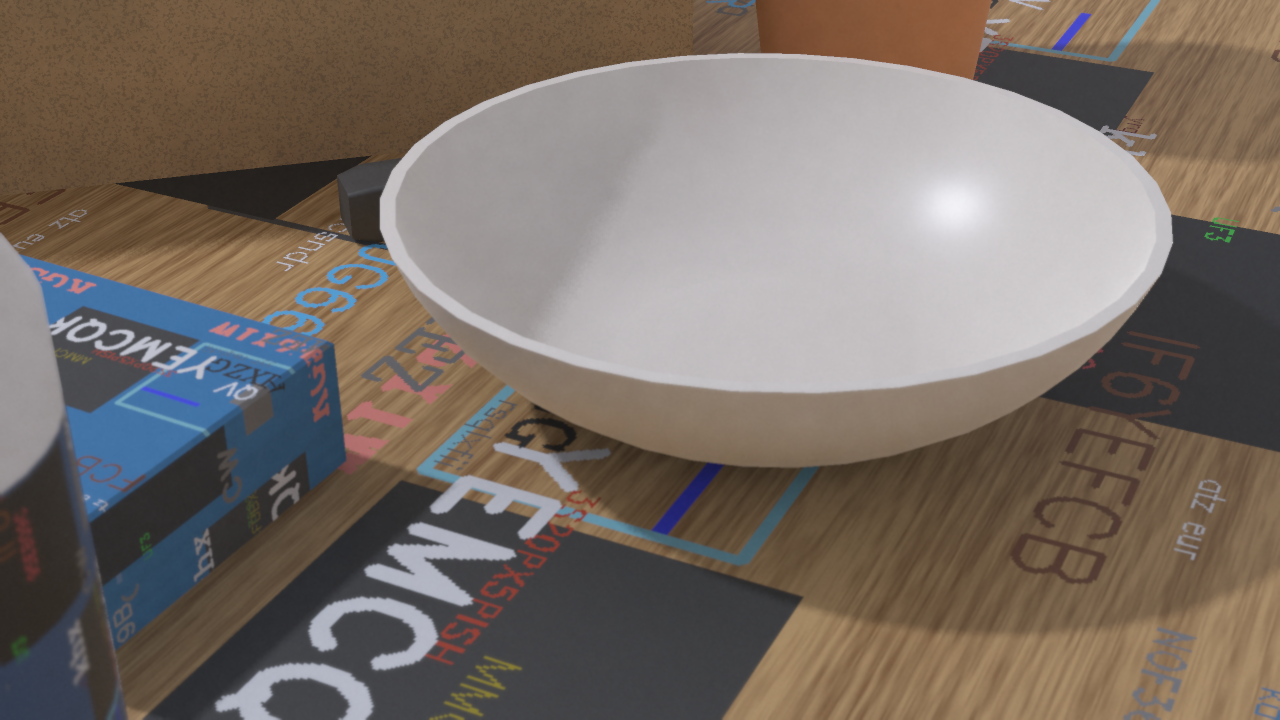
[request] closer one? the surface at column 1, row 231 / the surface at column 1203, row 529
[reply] The surface at column 1203, row 529
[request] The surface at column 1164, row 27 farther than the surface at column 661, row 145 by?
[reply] 13.3 cm
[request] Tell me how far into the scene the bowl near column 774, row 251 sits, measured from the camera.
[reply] 40.1 cm
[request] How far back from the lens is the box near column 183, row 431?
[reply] 29.6 cm
